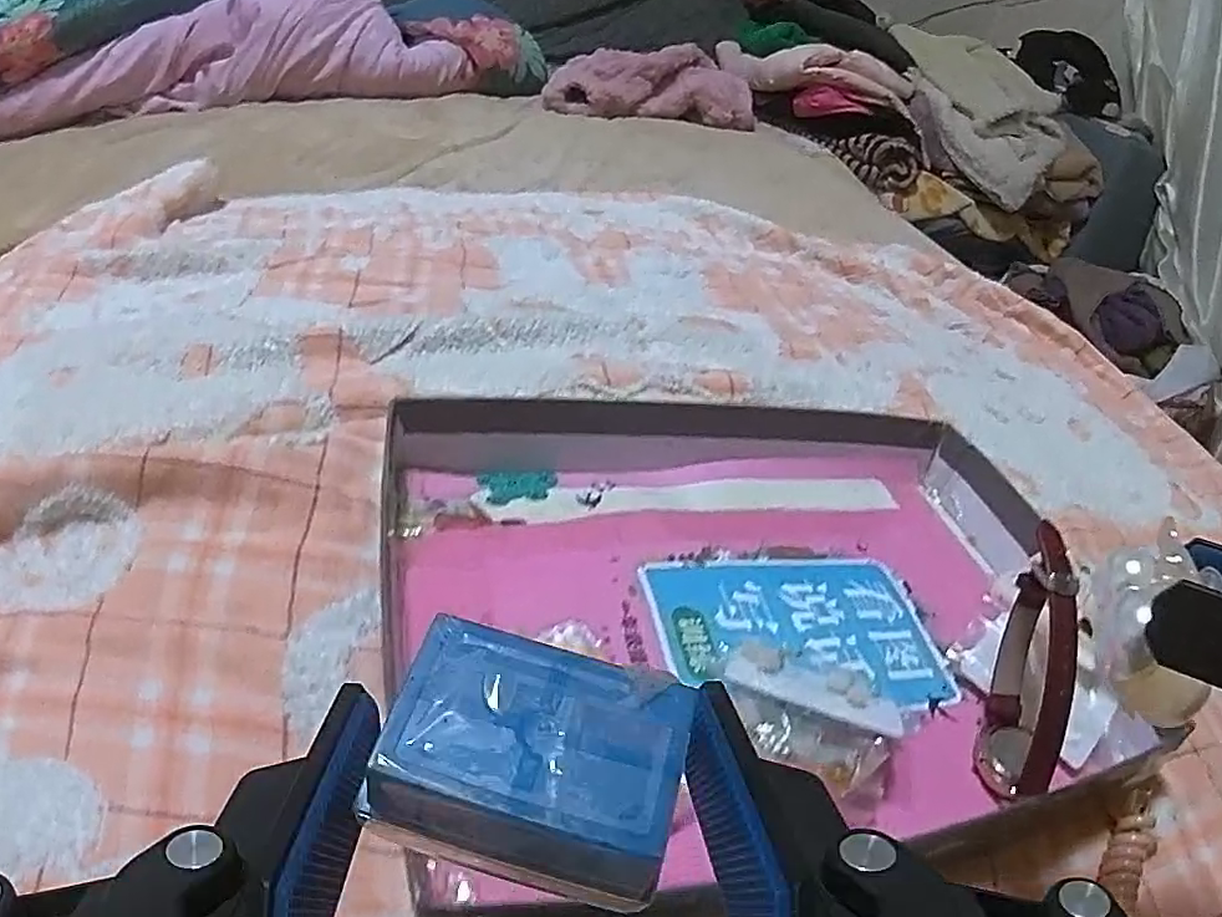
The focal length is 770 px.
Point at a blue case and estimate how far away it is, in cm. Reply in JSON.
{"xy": [530, 763], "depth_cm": 9.7}
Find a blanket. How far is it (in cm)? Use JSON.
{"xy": [316, 39], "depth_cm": 115.5}
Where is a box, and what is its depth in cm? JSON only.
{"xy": [586, 494], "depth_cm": 34.8}
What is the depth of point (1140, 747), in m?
0.235
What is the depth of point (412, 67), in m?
1.245
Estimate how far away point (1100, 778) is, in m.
0.197
